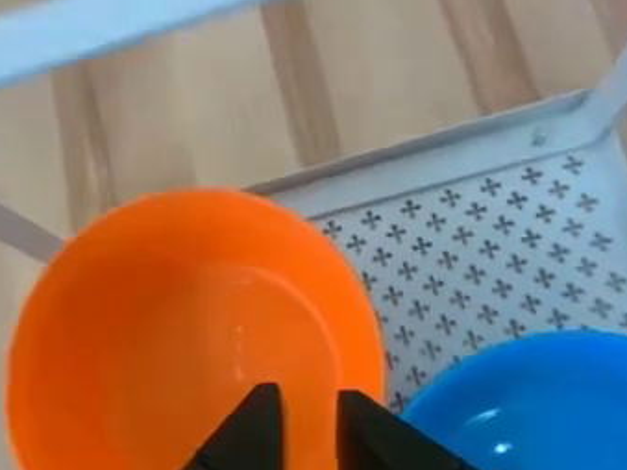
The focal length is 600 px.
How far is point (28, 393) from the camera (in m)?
0.20
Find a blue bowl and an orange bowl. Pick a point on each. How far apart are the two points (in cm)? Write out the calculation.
Blue bowl: pixel (616, 443), depth ≈ 20.1 cm
Orange bowl: pixel (163, 359), depth ≈ 23.5 cm
Difference in the image plane ≈ 16.1 cm
Depth difference = 23.5 - 20.1 = 3.4 cm
Distance = √(difference in the image plane² + depth difference²) = √(16.1² + 3.4²) = 16.5 cm
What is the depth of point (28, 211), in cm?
26.7
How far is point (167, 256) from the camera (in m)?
0.23
